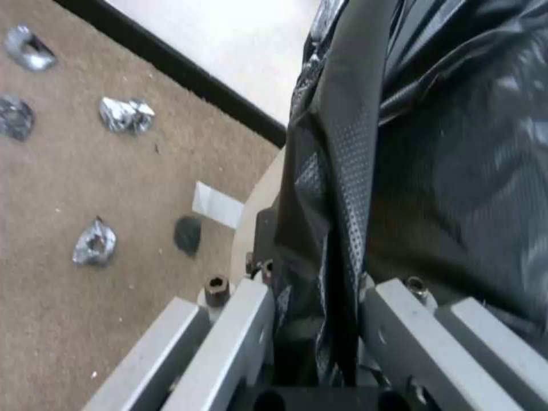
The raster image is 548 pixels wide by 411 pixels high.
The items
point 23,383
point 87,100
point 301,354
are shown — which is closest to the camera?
point 301,354

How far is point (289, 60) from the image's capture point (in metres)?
0.568

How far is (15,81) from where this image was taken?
44.3 centimetres

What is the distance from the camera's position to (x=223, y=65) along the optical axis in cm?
59.3

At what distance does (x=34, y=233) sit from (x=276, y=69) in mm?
472

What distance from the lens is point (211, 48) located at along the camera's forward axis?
1.862 ft

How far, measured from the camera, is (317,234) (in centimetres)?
9.5

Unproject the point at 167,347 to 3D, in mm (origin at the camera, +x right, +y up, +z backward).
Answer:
(-28, -28, -73)

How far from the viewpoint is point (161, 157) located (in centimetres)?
54.7

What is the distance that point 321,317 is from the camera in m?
0.094

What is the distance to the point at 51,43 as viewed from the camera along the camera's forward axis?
488 millimetres

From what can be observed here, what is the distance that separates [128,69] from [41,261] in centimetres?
31.2

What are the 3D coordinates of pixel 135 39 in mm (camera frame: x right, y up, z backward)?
(-276, 255, -557)

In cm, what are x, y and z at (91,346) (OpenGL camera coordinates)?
(-27.7, -15.9, -42.2)

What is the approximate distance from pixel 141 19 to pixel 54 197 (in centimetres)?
29.5

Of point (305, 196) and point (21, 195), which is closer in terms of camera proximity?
point (305, 196)

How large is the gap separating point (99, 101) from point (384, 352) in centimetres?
57.9

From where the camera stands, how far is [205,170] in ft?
1.955

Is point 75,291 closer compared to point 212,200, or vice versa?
point 75,291

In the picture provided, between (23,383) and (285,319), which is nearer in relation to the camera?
(285,319)

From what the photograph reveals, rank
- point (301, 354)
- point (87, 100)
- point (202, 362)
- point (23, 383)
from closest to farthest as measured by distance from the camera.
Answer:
point (202, 362) < point (301, 354) < point (23, 383) < point (87, 100)

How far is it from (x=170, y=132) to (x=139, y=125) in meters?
0.059

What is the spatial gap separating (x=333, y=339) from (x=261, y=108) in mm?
609
